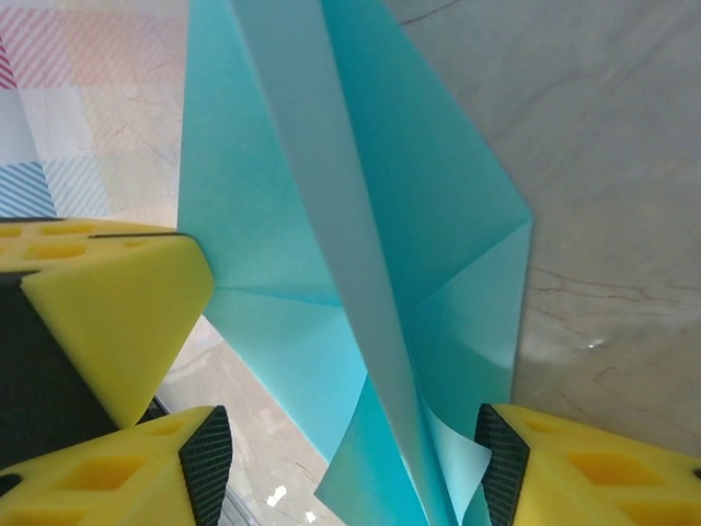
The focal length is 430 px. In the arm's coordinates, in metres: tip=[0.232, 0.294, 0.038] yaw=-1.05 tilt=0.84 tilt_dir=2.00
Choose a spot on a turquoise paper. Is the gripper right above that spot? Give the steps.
Turquoise paper: pixel (356, 218)
Spot straight below the gripper: (393, 399)
Error right in the picture: about -0.012 m
Error up in the picture: about 0.041 m
Picture right, in the arm's axes = (cos(yaw), sin(yaw)) = (cos(-1.05), sin(-1.05)) = (0.498, -0.867)
Picture up, in the arm's axes = (-sin(yaw), cos(yaw)) = (0.867, 0.498)
Move = error right * picture right + error up * picture up = -0.012 * (0.498, -0.867) + 0.041 * (0.867, 0.498) = (0.030, 0.031) m
New position = tip + move = (0.232, 0.294) + (0.030, 0.031) = (0.262, 0.325) m
Length of the move = sqrt(0.030^2 + 0.031^2) = 0.043 m
Lined up (within 0.02 m)? 0.043 >= 0.02, so no
